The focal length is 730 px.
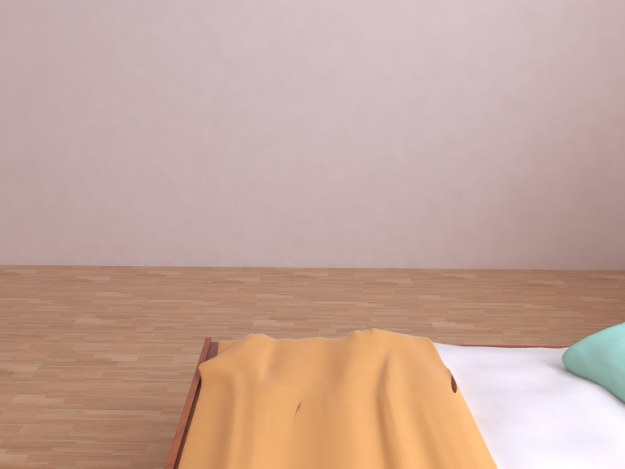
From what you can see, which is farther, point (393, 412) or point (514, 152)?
point (514, 152)

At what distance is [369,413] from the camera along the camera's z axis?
1814 millimetres

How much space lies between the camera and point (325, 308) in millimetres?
3491

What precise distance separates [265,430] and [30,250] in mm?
2810

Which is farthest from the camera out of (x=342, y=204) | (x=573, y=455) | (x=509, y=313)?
(x=342, y=204)

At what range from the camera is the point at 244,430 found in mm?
1717

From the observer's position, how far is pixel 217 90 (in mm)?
3869

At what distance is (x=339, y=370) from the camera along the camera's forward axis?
205 cm

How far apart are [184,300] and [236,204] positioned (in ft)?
2.34

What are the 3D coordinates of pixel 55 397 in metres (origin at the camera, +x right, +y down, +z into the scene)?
(-0.92, 0.58, 2.55)

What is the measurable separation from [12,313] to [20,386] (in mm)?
822

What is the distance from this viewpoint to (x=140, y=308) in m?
3.44

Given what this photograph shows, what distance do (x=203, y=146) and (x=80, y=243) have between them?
2.97ft

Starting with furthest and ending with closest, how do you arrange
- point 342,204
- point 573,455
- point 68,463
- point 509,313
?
point 342,204 → point 509,313 → point 68,463 → point 573,455

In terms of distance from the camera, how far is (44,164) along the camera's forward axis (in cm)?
395

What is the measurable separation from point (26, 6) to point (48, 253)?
4.39 ft

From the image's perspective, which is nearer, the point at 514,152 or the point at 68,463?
the point at 68,463

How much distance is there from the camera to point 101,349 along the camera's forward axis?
9.75 feet

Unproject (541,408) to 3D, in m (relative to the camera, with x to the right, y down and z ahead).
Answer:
(0.59, 0.45, 1.89)

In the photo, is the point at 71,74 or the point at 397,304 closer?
the point at 397,304

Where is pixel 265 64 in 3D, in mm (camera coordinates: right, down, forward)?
(-249, -896, 3840)

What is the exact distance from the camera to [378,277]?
396 centimetres

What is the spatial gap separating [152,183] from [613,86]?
2514 mm
